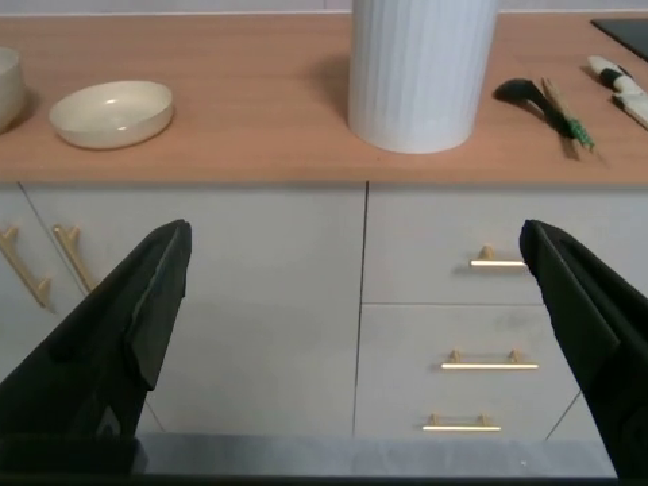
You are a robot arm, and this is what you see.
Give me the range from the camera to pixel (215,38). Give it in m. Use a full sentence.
Seen from the camera, pixel (215,38) lies at a depth of 0.773 m.
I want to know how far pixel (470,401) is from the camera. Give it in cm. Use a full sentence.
From where the picture was taken, pixel (470,401) is about 81.1 cm away.
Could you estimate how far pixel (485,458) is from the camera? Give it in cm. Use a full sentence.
The depth of pixel (485,458) is 95.6 cm.
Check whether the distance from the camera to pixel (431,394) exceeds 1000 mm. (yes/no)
No
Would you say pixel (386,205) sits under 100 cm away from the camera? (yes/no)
Yes
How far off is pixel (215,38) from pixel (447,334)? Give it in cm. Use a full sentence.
Going straight from pixel (447,334) to pixel (215,38) covers 62.9 cm.
